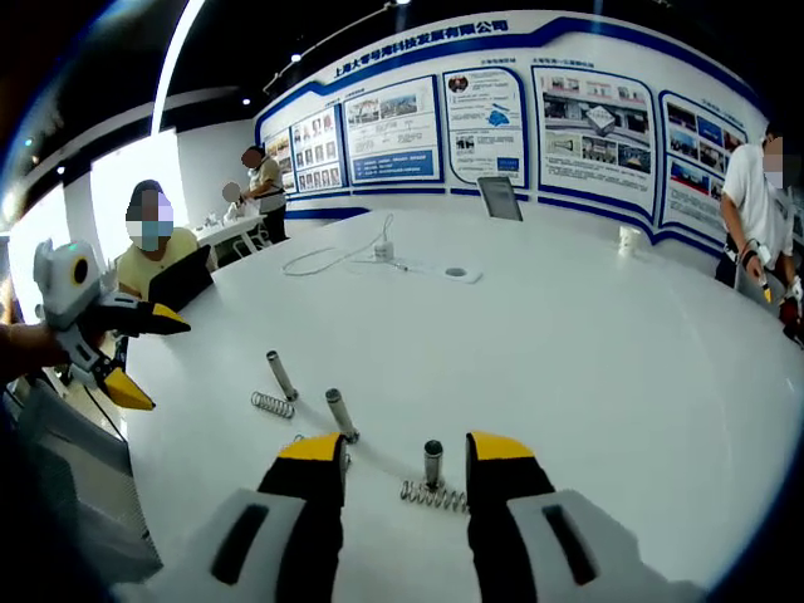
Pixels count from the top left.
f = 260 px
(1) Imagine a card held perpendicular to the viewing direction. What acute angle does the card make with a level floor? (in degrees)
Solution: around 61°
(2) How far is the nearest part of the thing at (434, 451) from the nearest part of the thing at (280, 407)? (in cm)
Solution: around 14.2 centimetres
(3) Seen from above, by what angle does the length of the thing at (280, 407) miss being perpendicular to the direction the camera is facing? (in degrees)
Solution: around 14°
